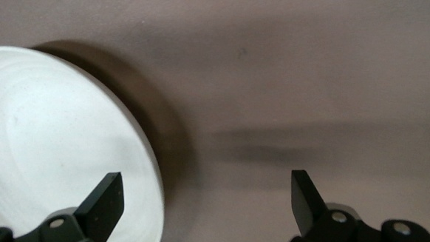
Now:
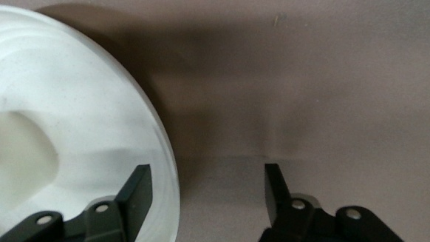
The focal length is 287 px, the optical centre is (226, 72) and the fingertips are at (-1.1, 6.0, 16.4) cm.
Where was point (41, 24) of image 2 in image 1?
[37, 58]
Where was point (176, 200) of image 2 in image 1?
[161, 203]
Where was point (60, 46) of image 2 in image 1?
[60, 74]
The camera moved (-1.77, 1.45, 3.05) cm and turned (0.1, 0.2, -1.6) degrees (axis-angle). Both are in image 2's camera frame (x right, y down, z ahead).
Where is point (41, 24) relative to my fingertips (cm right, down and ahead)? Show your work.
In image 1: (37, 58)
Lens distortion: small
With the camera's turn undone = (37, 58) rotated by (-0.1, -0.2, 1.6) degrees = (36, 53)
Disparity in y = 53 − 24 = 29 px
Pixels from centre = 53 − 72 = -19 px
Depth = (focal length × move down − pixels from centre × move ahead) ÷ disparity = (287 × 1.45 − (-19) × 3.05) ÷ 29 = (416.15 − (-57.95)) ÷ 29 = 474.1 ÷ 29 = 16.3 cm
Right of the camera ≈ -10.7 cm
Down from the camera ≈ -2.7 cm
From the fingertips = (right, down, depth) − fingertips = (-10.7, -2.7, 16.3) − (-1.1, 6.0, 16.4) = (-9.6, -8.7, -0.1) cm
Between the fingers? no
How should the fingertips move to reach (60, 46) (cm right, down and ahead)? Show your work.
In image 1: (60, 74)
Lens distortion: small
With the camera's turn undone = (60, 74) rotated by (-0.1, -0.2, 1.6) degrees = (59, 70)
Disparity in y = 70 − 46 = 24 px
Pixels from centre = 70 − 72 = -2 px
Depth = (focal length × move down − pixels from centre × move ahead) ÷ disparity = (287 × 1.45 − (-2) × 3.05) ÷ 24 = (416.15 − (-6.1)) ÷ 24 = 422.25 ÷ 24 = 17.6 cm
Right of the camera = (x − centre x) × depth ÷ focal length = (60 − 226) × 17.6 ÷ 287 = -10.2 cm
Down from the camera = (y − centre y) × depth ÷ focal length = (46 − 72) × 17.6 ÷ 287 = -1.6 cm
From the fingertips = (right, down, depth) − fingertips = (-10.2, -1.6, 17.6) − (-1.1, 6.0, 16.4) = (-9.1, -7.6, 1.2) cm
Between the fingers? no
